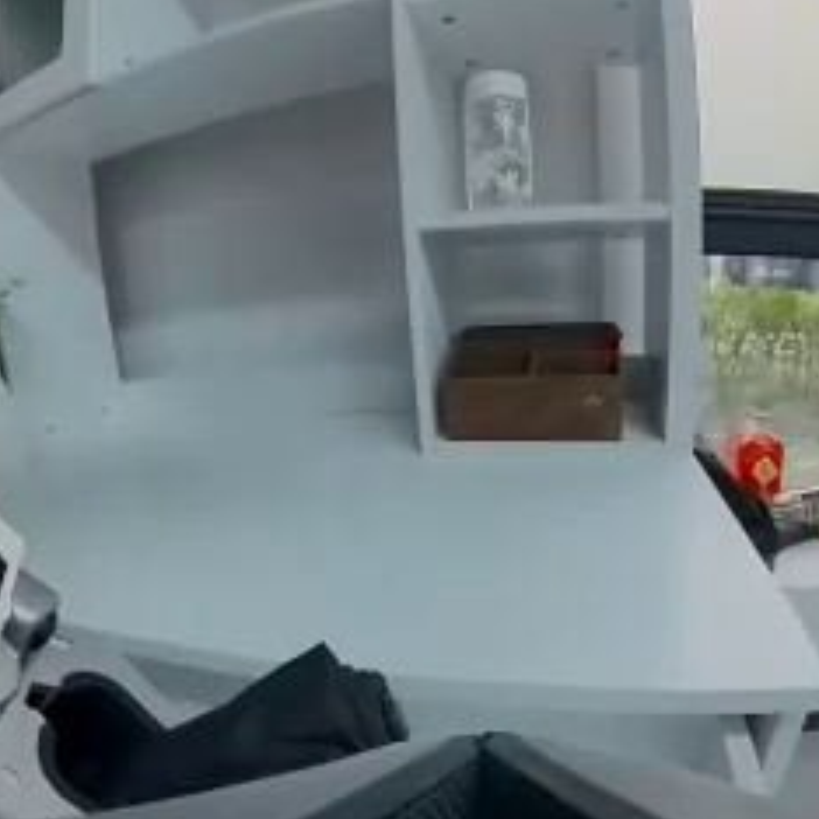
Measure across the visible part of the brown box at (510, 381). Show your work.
Real size ≈ 19.3 cm
Edges: (439, 381), (621, 381)
Size in pixels = 621 - 439 = 182 px
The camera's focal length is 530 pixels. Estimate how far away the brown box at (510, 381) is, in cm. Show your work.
Distance from the camera = focal length · real size / size in pixels = 530 · 19.3 / 182 = 56.2 cm
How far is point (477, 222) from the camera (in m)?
0.493
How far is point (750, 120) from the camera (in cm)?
100.4
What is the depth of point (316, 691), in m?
0.199
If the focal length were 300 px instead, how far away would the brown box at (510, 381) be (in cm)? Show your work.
Distance from the camera = focal length · real size / size in pixels = 300 · 19.3 / 182 = 31.8 cm
